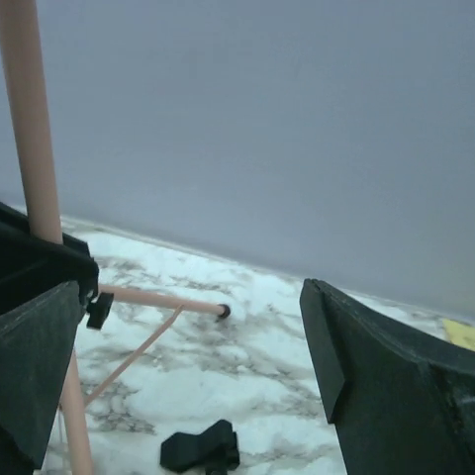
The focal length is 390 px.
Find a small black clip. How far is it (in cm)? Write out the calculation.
Location: (212, 449)
Edges: (161, 447), (237, 447)
Span in the image = 237 - 161 = 76 px
Physical span ~ 7.9 cm
Depth = focal length * physical span / span in the image = 390 * 7.9 / 76 = 40.5 cm
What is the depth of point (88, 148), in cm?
68.3
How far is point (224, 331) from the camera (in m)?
0.53
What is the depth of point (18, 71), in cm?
17.0
